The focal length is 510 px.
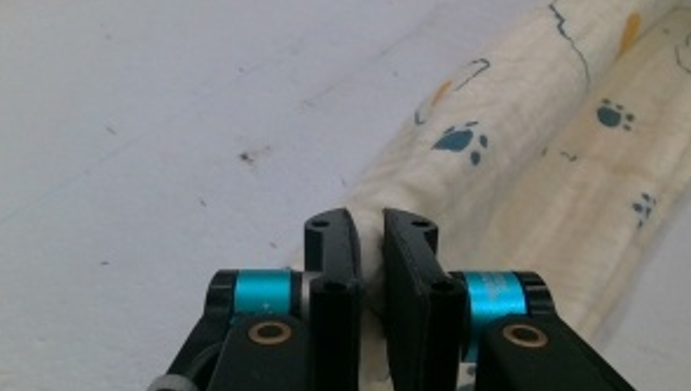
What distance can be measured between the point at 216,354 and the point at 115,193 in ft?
0.424

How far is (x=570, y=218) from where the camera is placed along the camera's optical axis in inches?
7.26

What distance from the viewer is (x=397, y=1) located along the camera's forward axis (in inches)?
11.39

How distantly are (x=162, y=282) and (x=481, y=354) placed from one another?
116 mm

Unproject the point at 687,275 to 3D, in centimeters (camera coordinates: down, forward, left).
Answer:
(2.7, 17.6, -11.5)

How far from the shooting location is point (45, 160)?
0.189m

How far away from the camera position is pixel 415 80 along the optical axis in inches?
9.44

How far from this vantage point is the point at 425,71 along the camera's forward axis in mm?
245

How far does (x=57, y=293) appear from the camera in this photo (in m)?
0.151

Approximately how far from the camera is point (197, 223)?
6.85 inches

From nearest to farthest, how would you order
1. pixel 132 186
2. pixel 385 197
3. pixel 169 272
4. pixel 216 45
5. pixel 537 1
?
1. pixel 385 197
2. pixel 169 272
3. pixel 132 186
4. pixel 216 45
5. pixel 537 1

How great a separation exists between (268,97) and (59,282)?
11.4 centimetres

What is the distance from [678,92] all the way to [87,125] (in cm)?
25.5

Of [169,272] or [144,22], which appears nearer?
[169,272]

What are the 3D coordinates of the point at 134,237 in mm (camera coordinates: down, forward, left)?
(14, 168, 72)

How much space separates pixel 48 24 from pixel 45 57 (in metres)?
0.030

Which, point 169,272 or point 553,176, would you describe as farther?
point 553,176

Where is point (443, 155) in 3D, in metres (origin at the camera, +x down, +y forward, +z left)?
(-0.009, 0.122, -0.023)

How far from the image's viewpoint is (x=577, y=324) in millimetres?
157

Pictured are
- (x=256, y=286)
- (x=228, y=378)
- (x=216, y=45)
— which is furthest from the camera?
(x=216, y=45)

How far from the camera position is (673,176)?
20.4cm

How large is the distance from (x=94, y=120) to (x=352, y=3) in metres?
0.152

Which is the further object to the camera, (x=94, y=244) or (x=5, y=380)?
(x=94, y=244)
